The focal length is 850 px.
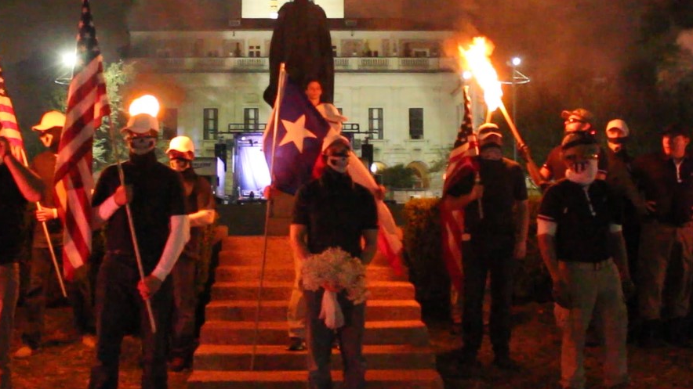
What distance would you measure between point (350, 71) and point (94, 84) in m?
64.1

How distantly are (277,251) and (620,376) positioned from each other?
4.29 meters

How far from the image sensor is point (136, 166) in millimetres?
5796

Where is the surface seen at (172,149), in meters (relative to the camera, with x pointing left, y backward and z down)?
(1.60, -7.76, -0.41)

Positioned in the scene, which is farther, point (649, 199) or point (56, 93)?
point (56, 93)

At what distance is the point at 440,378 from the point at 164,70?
65.4 m

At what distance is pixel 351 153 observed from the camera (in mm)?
6308

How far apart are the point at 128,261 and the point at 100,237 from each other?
10.6 ft

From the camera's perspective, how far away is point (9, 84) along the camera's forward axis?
65.7 m

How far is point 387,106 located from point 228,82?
521 inches

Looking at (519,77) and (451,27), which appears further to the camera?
(451,27)

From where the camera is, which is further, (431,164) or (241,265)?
(431,164)

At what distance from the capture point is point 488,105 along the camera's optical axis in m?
8.37

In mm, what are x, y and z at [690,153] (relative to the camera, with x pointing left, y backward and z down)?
(-3410, -8528, -407)

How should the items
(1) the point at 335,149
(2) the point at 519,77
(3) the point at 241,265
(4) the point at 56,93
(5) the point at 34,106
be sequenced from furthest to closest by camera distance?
(5) the point at 34,106, (4) the point at 56,93, (2) the point at 519,77, (3) the point at 241,265, (1) the point at 335,149

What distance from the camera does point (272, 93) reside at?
10526 millimetres

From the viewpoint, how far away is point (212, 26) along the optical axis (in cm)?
7695

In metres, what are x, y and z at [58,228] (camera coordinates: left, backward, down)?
(2.85, -8.37, 0.33)

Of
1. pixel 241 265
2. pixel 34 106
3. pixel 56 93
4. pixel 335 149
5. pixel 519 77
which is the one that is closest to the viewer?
pixel 335 149

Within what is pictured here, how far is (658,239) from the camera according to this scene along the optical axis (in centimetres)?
836

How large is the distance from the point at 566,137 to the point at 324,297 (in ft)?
7.41

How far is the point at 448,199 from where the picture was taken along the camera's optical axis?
775 centimetres

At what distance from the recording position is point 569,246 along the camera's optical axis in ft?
20.0
